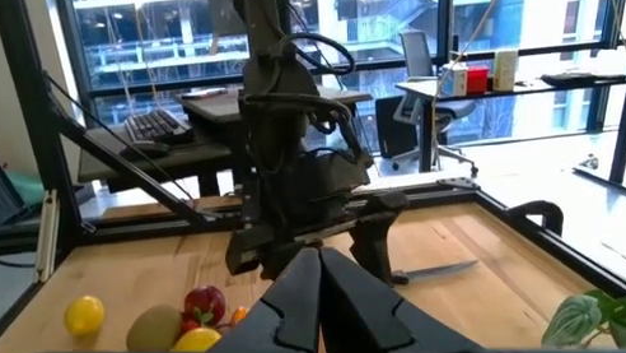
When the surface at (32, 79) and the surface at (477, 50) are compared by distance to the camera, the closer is the surface at (32, 79).
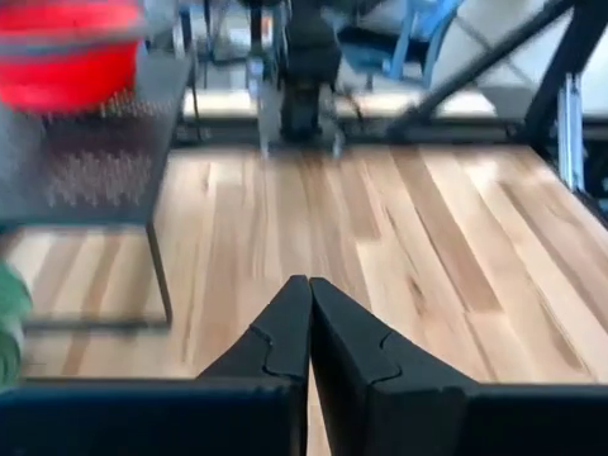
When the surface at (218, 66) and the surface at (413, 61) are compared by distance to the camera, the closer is the surface at (413, 61).
